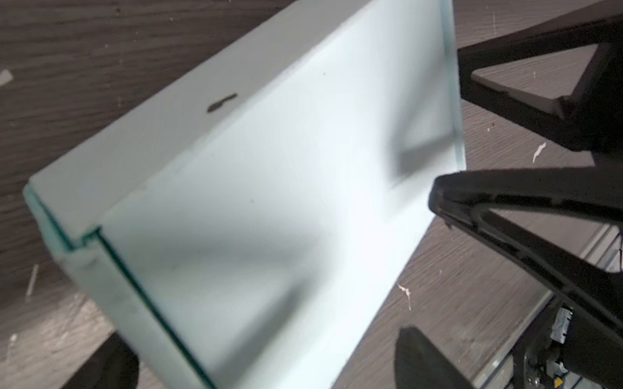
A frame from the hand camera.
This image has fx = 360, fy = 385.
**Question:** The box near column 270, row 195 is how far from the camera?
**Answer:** 9.3cm

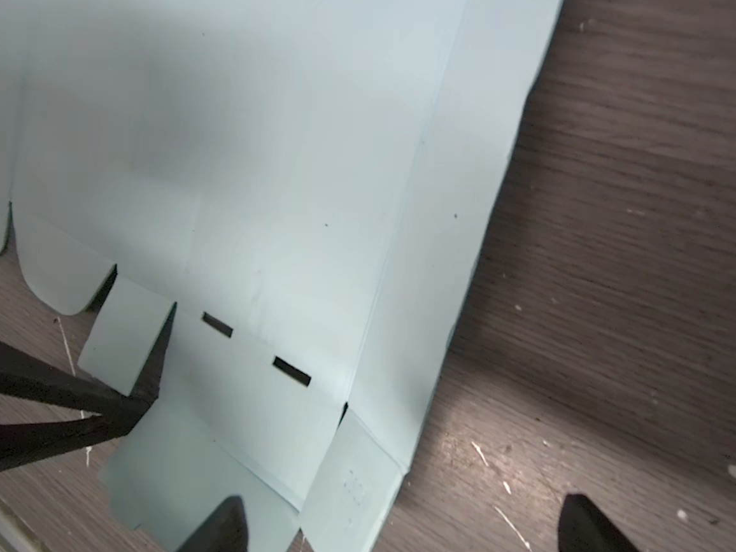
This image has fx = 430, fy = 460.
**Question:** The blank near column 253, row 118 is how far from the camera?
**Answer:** 18.4cm

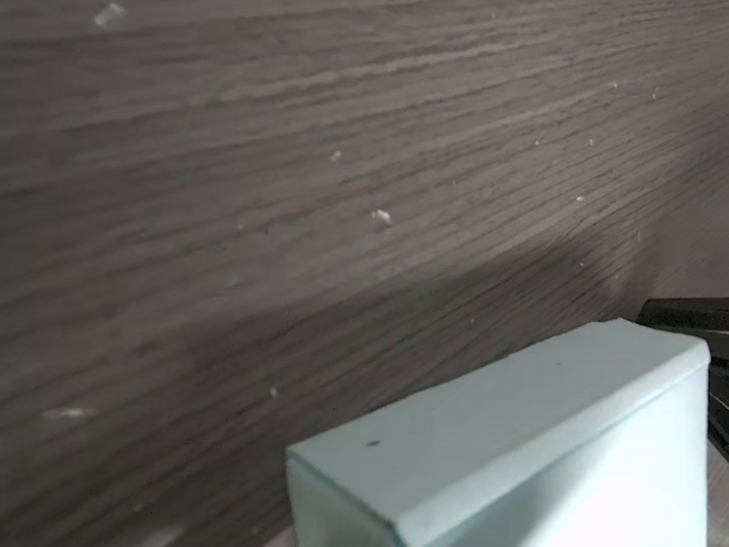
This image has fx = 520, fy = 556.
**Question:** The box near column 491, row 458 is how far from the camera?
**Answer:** 9.2cm

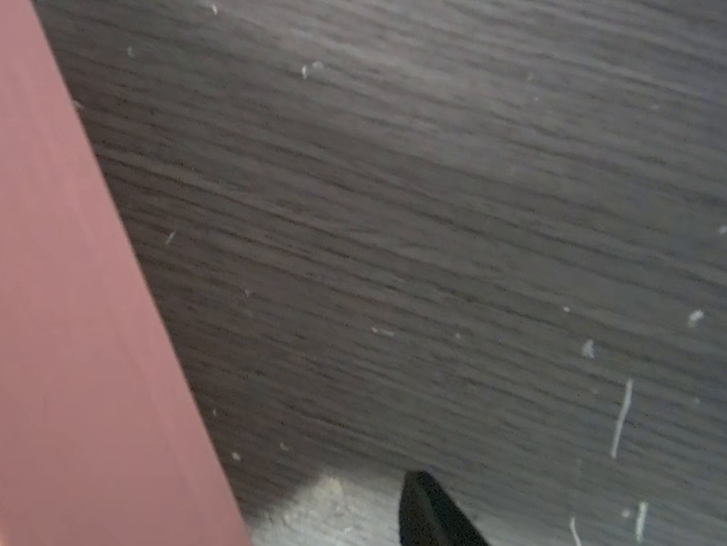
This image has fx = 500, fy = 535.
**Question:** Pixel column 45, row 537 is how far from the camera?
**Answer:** 6.1cm

